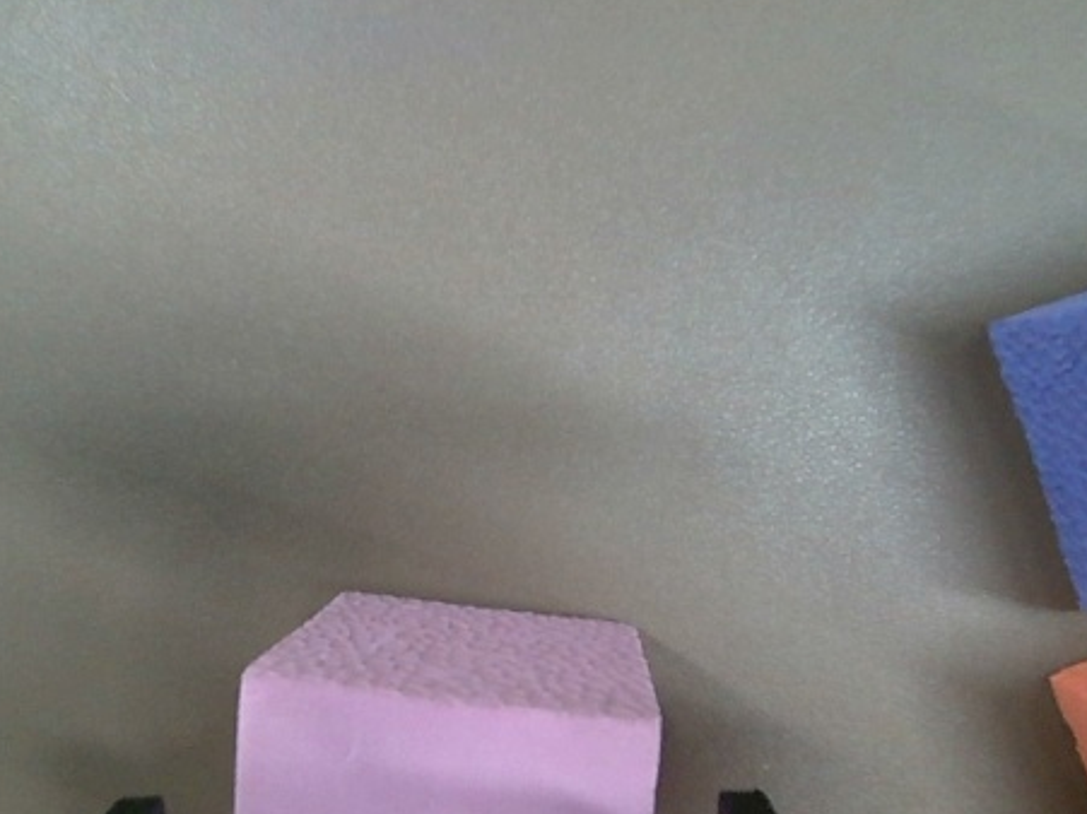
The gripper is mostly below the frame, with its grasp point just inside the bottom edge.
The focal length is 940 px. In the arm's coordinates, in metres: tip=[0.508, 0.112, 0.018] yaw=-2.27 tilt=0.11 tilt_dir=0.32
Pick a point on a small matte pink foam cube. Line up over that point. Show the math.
Small matte pink foam cube: pixel (449, 762)
Spot straight below the gripper: (445, 810)
Offset right in the image ≈ 0.006 m
Offset up in the image ≈ 0.025 m
Image right, in the arm's axes = (cos(yaw), sin(yaw)) = (cos(-2.27), sin(-2.27)) = (-0.644, -0.765)
Image up, in the arm's axes = (-sin(yaw), cos(yaw)) = (0.765, -0.644)
Move = offset right × image right + offset up × image up = 0.006 × (-0.644, -0.765) + 0.025 × (0.765, -0.644) = (0.015, -0.021) m
Target = tip + move = (0.508, 0.112) + (0.015, -0.021) = (0.523, 0.091) m
Distance to move = √(0.015² + (-0.021)²) = 0.026 m
Lined up already (within 0.02 m)? 0.026 ≥ 0.02, so no
